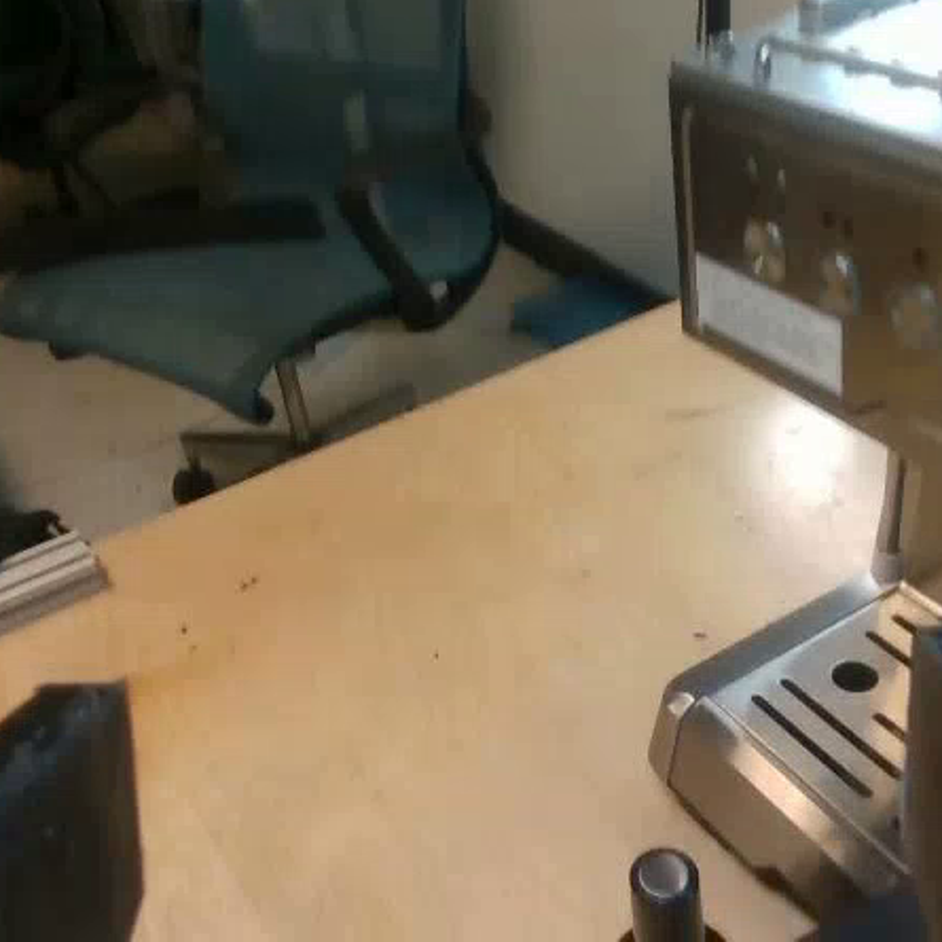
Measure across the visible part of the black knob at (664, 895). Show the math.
Real span ≈ 2.3 cm
Edge pixels: (631, 895), (699, 895)
Apparent span = 699 − 631 = 68 px
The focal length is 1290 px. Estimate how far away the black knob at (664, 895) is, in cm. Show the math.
Distance from the camera = focal length × real span / apparent span = 1290 × 2.3 / 68 = 43.6 cm
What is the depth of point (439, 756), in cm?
61.1
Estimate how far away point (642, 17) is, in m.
1.971
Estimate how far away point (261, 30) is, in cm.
165.6
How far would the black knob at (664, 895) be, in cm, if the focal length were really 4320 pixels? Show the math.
Distance from the camera = focal length × real span / apparent span = 4320 × 2.3 / 68 = 146.1 cm
